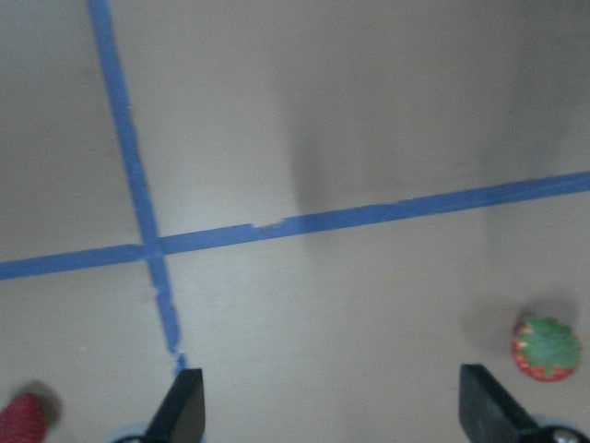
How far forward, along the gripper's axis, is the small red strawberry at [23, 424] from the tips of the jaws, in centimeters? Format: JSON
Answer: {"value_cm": 6.6}
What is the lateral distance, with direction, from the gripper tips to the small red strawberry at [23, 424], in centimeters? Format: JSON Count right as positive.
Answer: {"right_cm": -16.3}
